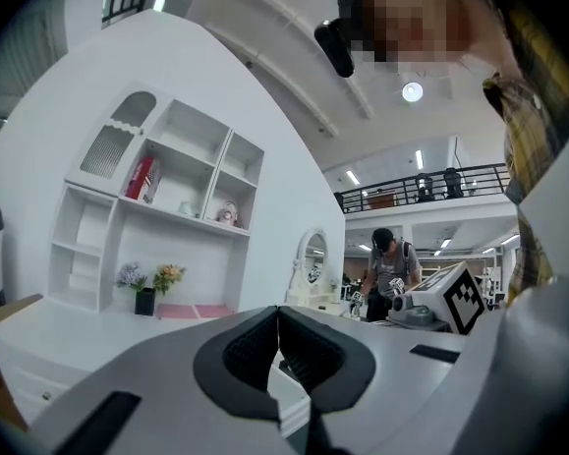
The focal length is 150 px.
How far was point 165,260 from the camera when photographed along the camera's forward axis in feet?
2.260

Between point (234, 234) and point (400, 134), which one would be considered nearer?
point (234, 234)

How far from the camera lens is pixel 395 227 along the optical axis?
3.341 m

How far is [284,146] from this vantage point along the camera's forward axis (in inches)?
59.95

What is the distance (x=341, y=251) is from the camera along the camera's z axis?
2200mm

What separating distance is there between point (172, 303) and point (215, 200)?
0.706m

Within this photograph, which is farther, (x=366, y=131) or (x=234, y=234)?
(x=366, y=131)

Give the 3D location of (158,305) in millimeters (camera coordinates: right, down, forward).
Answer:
(-683, 420, 590)

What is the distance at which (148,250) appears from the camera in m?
0.631

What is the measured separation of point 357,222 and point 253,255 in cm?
360.2

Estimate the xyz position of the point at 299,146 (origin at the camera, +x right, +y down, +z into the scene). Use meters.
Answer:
(0.191, -1.010, 1.741)

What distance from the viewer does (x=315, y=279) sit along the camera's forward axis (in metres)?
1.605

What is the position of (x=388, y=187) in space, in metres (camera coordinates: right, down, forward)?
(3.093, -1.216, 3.892)

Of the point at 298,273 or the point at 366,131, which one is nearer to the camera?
the point at 298,273

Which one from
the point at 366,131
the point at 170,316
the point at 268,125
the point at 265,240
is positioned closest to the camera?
the point at 170,316

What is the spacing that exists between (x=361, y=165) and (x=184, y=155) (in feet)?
20.500

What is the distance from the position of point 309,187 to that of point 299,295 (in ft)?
3.980

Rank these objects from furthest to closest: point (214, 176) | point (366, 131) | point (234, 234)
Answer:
point (366, 131) > point (234, 234) > point (214, 176)

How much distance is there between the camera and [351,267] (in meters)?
6.113

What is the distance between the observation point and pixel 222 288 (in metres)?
0.908

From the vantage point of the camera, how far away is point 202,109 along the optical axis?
88.8cm

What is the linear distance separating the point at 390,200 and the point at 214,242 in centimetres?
445.3

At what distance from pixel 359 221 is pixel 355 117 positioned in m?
4.068
